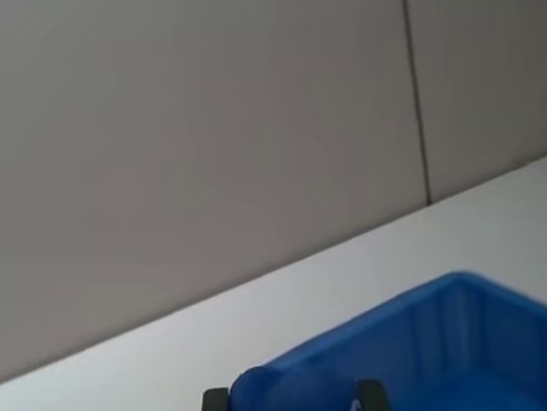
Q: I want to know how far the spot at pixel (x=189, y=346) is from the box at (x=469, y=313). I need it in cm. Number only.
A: 23.4
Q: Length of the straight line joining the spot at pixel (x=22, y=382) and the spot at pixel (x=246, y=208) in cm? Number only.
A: 25.5
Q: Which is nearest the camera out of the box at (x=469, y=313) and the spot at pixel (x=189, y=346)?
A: box at (x=469, y=313)
